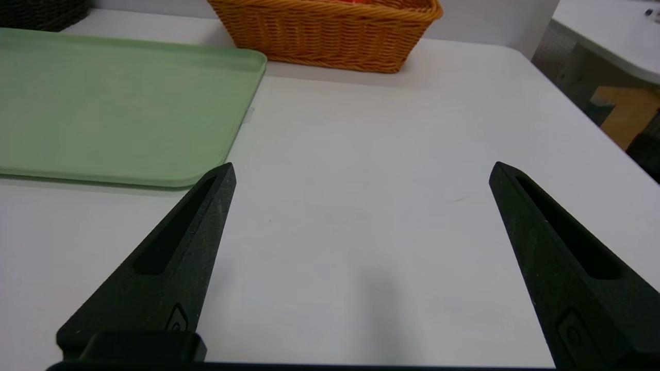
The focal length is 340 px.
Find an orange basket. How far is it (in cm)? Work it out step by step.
Location: (330, 33)
Opposite edges: (231, 36), (421, 36)
Size in the image = 421 - 231 = 190 px
Actual size ≈ 24.2 cm
Distance from the camera = focal length × actual size / size in the image = 340 × 24.2 / 190 = 43.3 cm
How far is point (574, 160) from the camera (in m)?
0.338
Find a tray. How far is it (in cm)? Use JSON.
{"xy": [113, 102], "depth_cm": 34.1}
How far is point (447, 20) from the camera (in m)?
0.564
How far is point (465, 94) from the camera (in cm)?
43.0
